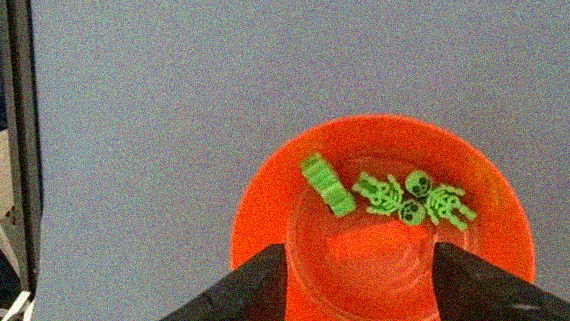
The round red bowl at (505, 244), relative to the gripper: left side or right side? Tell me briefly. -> Going by the photo, right.
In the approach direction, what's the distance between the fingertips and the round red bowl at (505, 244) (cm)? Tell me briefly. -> That'd be 4.2 cm.
